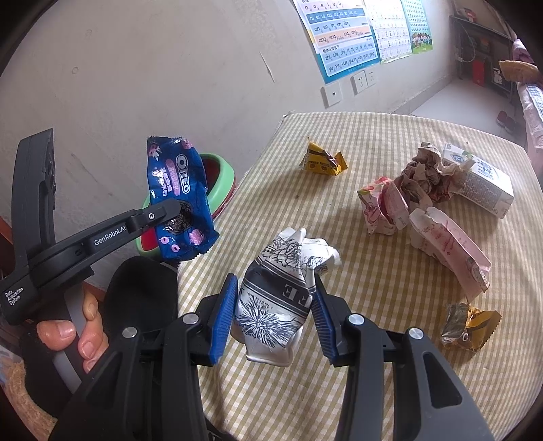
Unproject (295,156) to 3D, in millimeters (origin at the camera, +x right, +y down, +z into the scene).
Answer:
(38, -119, 327)

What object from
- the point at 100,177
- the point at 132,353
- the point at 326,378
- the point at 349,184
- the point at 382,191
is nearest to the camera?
the point at 132,353

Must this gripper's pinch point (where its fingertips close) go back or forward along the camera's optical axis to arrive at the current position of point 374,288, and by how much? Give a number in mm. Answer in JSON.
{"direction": "forward", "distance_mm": 49}

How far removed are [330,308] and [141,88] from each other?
1.936 ft

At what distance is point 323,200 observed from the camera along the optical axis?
259 millimetres

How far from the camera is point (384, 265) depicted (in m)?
0.185

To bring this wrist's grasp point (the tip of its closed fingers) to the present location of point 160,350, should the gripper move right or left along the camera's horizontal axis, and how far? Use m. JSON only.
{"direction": "left", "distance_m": 0.042}

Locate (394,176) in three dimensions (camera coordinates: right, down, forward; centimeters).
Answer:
(16.0, -6.9, 23.4)

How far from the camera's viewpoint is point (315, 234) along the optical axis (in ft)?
0.776

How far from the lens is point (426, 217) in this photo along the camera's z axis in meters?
0.157

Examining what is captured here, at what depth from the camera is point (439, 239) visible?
14.4 cm

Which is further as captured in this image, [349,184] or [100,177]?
[100,177]

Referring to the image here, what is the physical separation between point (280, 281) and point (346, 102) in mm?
858

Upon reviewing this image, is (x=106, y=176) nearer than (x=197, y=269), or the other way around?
(x=197, y=269)

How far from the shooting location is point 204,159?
402 mm

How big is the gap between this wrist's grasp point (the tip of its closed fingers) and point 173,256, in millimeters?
102

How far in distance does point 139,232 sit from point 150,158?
8.1 cm

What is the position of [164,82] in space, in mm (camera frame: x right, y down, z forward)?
(-273, -372, 380)

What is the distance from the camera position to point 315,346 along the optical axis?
0.556ft

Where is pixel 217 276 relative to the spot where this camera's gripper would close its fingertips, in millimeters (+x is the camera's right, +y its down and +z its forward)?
(-70, 25, 126)

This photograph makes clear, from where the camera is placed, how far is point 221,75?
17.43 inches

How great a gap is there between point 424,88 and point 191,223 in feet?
5.230

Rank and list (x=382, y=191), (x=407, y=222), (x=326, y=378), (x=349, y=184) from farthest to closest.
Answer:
(x=349, y=184)
(x=382, y=191)
(x=407, y=222)
(x=326, y=378)

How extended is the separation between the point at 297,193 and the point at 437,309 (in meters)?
0.224

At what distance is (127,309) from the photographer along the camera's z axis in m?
0.210

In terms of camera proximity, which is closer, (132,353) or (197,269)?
(132,353)

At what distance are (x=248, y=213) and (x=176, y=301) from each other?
6.19 inches
